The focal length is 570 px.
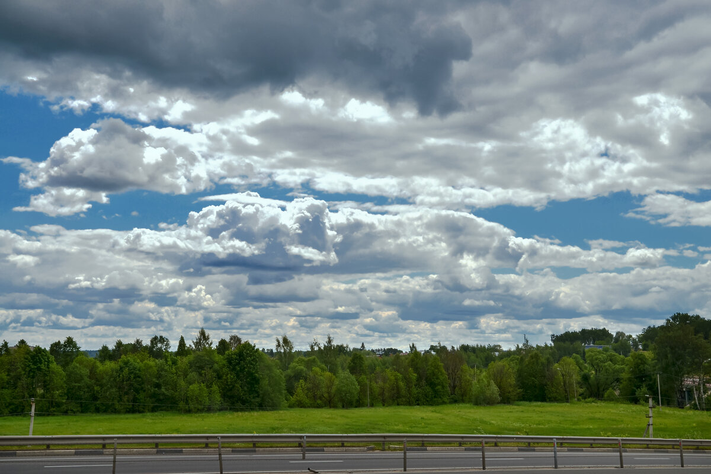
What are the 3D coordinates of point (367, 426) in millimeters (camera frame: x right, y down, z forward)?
(1088, 17831, 53656)

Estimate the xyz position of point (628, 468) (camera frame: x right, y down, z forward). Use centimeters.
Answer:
(1111, 942, 2314)

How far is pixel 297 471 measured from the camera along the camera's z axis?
19391 mm

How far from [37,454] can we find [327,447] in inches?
571

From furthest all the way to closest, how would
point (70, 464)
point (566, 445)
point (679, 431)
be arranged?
1. point (679, 431)
2. point (566, 445)
3. point (70, 464)

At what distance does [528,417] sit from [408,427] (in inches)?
1089

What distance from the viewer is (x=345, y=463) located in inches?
952

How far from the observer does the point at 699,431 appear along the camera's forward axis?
194 feet

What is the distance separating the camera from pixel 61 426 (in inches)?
2189

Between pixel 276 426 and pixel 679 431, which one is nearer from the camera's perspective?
pixel 276 426

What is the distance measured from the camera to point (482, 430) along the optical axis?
52.8 m

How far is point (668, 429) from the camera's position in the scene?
60469 millimetres

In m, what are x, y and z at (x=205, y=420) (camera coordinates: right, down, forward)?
(-15.16, 18.64, 57.72)

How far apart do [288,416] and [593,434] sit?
1280 inches

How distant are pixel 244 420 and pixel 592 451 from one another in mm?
34166

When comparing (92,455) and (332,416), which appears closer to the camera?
(92,455)

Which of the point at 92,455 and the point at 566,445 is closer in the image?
the point at 92,455

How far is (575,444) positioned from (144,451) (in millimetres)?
29612

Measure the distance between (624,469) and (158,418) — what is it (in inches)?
2416

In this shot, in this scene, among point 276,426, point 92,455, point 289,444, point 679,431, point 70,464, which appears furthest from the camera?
point 679,431

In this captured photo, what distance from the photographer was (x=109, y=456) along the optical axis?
82.9 ft

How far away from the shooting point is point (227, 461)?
80.4ft

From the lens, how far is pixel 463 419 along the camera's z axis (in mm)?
67562
